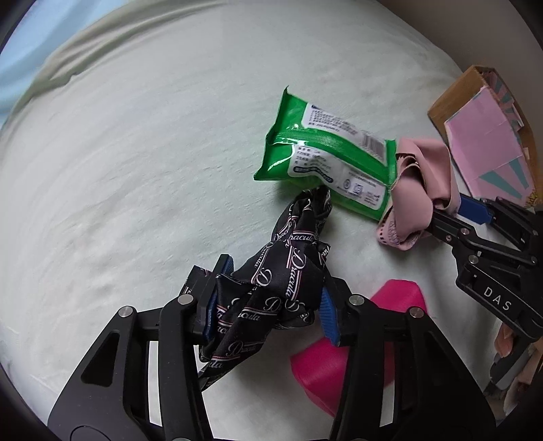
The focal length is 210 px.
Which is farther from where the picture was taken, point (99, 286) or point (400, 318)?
point (99, 286)

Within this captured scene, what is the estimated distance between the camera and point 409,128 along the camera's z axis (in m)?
0.17

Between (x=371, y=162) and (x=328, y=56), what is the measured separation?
15.5 centimetres

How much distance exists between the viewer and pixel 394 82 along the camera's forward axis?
0.18 m

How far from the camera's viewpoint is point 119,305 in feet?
0.35

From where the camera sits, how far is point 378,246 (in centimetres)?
13.7

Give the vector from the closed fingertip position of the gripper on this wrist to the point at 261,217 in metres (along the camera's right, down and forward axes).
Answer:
(-0.006, -0.031, 0.003)

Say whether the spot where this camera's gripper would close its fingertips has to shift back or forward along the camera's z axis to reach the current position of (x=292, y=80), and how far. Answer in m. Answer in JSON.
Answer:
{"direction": "forward", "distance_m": 0.033}

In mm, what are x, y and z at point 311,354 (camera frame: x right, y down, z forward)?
(24, 84, 100)

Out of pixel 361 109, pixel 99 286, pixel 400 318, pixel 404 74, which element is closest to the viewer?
pixel 400 318

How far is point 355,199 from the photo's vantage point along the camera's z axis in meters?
0.12

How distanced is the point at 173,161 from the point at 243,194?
0.06 meters

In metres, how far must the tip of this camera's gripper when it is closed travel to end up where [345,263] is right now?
0.05

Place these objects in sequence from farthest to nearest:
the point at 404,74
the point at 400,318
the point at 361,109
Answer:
the point at 404,74 > the point at 361,109 > the point at 400,318

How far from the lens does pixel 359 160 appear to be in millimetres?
113

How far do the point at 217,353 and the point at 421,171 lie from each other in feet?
0.45

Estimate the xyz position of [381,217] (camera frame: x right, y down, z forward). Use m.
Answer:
(0.074, 0.004, 0.127)

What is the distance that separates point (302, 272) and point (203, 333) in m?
0.04

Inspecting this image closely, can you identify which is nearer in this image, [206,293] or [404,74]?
[206,293]

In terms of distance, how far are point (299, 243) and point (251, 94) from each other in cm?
13.3

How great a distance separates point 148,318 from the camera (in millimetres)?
65

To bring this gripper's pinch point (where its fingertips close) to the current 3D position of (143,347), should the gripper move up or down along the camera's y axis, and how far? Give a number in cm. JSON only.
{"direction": "down", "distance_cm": 1.9}

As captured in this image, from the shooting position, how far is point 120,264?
4.53 inches

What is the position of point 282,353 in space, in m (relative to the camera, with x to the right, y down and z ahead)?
(0.007, 0.092, 0.112)

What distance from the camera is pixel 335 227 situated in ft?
0.45

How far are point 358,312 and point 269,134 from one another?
0.10m

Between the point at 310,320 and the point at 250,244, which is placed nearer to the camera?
the point at 310,320
